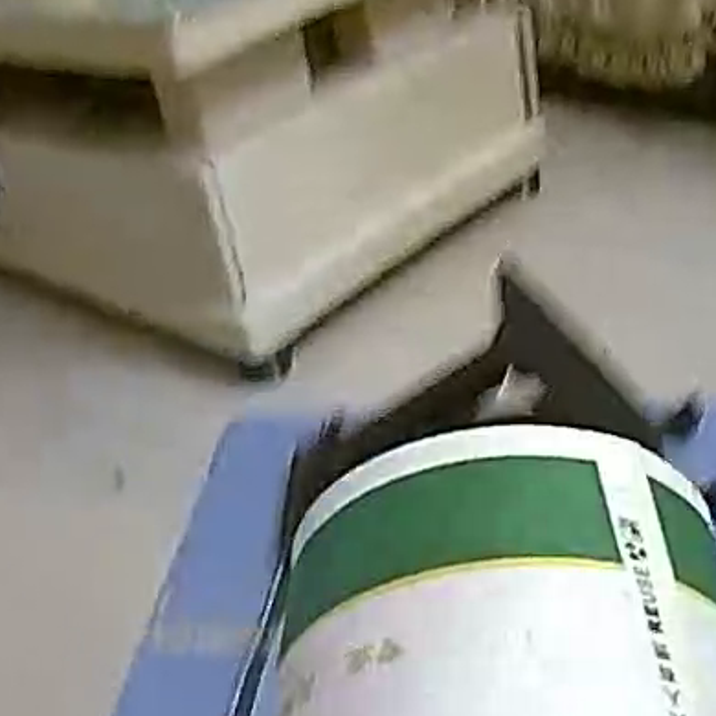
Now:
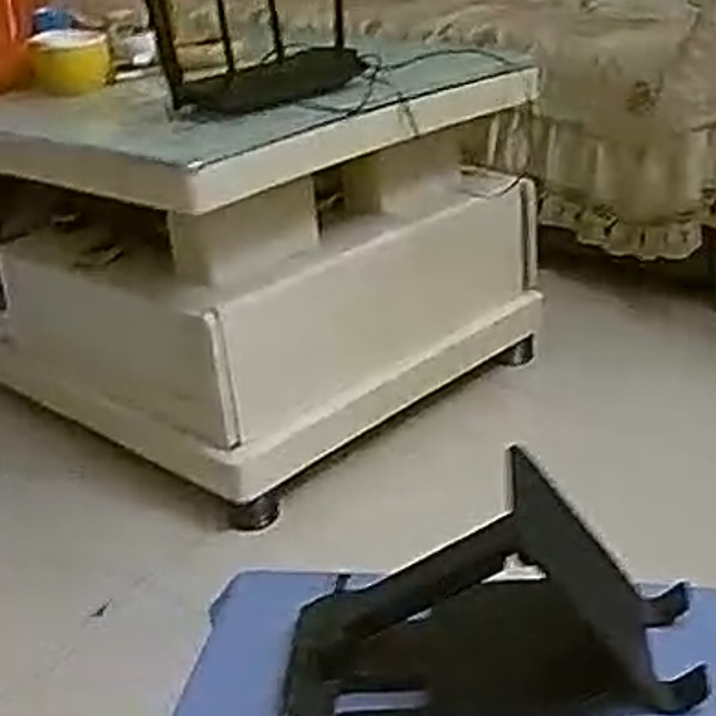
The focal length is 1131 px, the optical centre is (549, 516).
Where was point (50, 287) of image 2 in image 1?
[41, 164]
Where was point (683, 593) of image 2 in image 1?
[696, 404]
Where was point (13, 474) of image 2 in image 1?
[22, 356]
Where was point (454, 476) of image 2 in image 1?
[467, 313]
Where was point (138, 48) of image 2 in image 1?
out of view
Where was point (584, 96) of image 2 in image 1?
out of view
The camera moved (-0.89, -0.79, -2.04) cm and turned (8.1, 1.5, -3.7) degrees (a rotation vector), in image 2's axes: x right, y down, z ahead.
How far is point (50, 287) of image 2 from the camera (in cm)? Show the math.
In image 1: (41, 164)
Lens distortion: too large to triangulate
Depth: about 133.4 cm
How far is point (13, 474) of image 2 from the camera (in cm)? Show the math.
In image 1: (22, 356)
Lens distortion: too large to triangulate
Depth: about 140.7 cm
